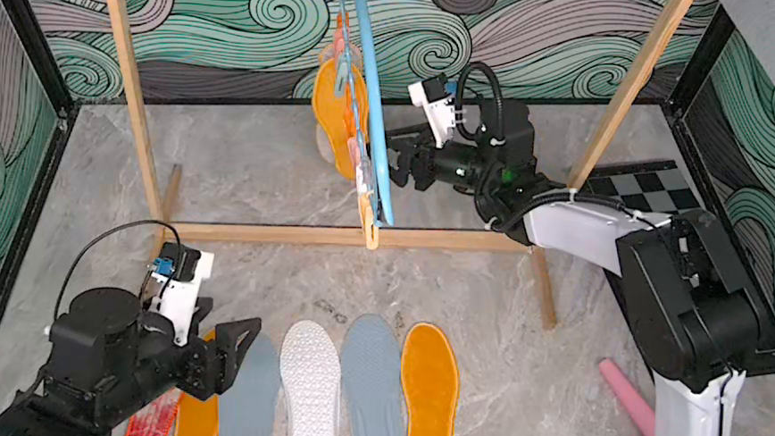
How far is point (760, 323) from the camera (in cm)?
55.1
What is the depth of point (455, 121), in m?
0.847
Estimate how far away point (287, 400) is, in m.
0.875
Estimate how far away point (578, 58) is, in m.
1.209
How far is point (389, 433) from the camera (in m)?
0.843
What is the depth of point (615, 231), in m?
0.604
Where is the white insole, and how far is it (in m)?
(311, 370), 0.897 m
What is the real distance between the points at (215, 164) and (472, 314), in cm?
51.0
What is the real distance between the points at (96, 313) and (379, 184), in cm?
25.9
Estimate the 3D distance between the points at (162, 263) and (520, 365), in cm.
55.2
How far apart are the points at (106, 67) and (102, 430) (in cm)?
84.1
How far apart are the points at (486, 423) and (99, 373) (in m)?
0.542
